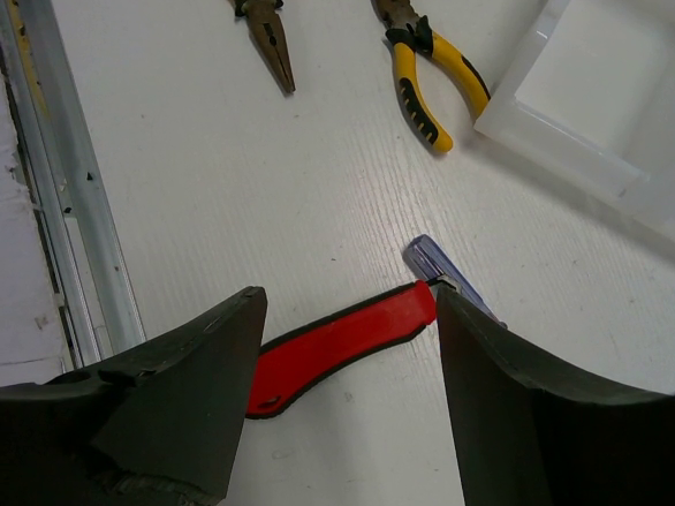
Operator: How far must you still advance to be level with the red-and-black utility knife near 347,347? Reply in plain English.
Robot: The approach-axis offset between the TCP and the red-and-black utility knife near 347,347 is 0.042m.
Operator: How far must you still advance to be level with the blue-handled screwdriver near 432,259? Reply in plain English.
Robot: The approach-axis offset between the TCP and the blue-handled screwdriver near 432,259 is 0.095m.
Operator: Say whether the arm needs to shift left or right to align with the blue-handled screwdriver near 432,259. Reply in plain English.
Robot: The blue-handled screwdriver near 432,259 is positioned to the gripper's right.
